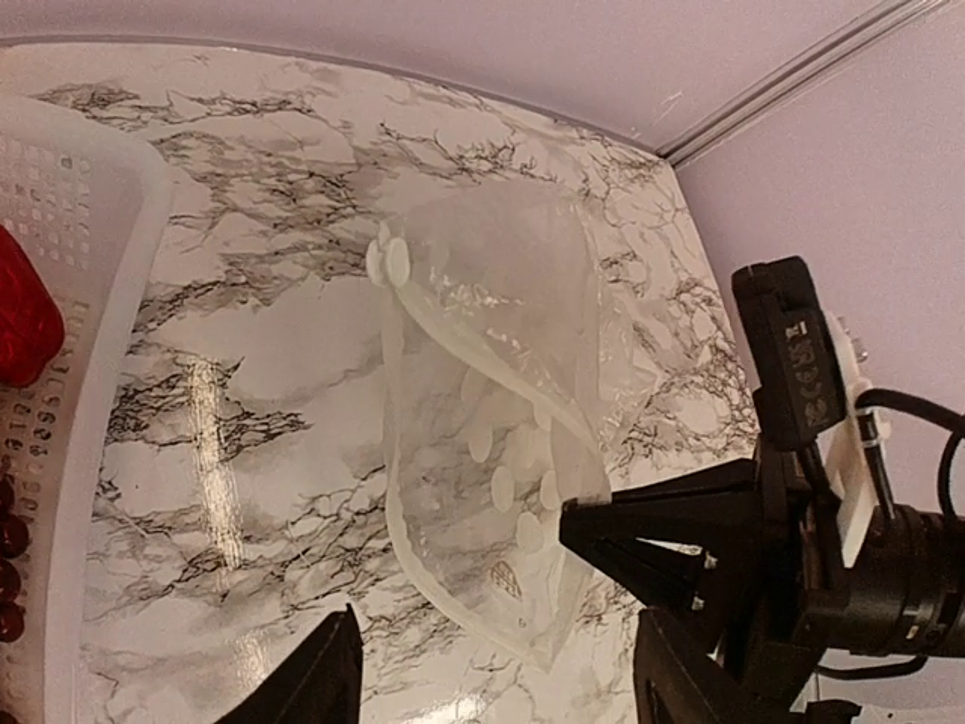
Operator: Fingertips to the white perforated basket at (85, 189): how far (inches)? Answer in JSON.
Robot: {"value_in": 9.8}
